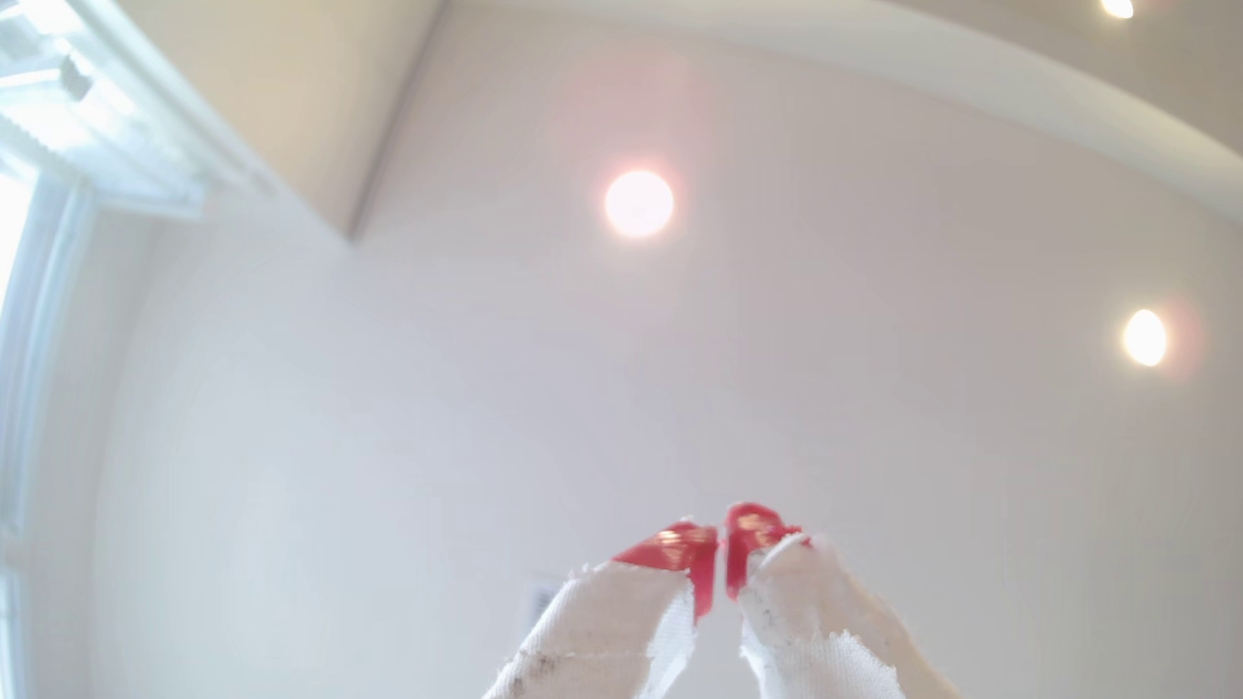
To grasp the ceiling light, the gripper must open about 6.8 cm.
